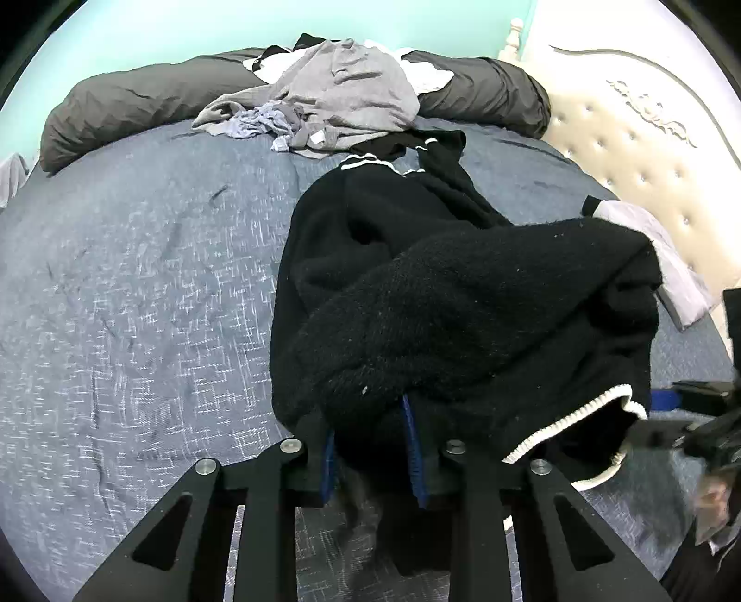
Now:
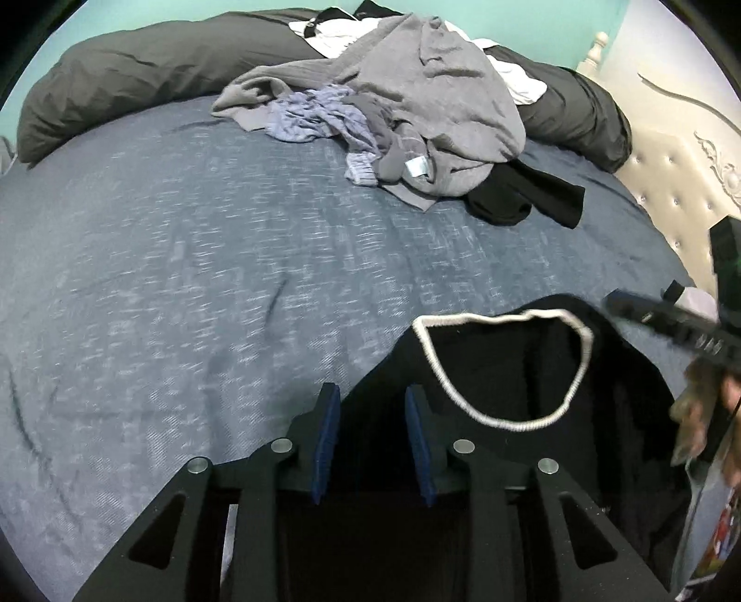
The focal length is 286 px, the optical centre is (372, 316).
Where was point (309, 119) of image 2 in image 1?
[253, 124]
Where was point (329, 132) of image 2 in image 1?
[265, 129]
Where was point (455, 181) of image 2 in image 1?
[343, 140]
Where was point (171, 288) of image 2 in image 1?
[165, 198]
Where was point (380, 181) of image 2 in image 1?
[291, 148]
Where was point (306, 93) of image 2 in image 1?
[254, 109]
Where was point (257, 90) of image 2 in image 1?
[221, 111]
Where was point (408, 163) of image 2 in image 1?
[311, 136]
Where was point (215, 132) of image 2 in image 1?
[193, 139]
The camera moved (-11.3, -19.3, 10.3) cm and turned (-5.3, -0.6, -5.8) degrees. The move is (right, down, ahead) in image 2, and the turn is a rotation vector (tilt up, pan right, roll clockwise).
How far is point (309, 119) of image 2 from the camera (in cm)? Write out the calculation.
Same point in image 1: (253, 124)
Lens distortion: too large to triangulate
Depth by eye: about 31.7 cm
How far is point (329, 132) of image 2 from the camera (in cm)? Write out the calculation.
Same point in image 1: (265, 129)
Lens distortion: too large to triangulate
Depth by eye: about 31.3 cm
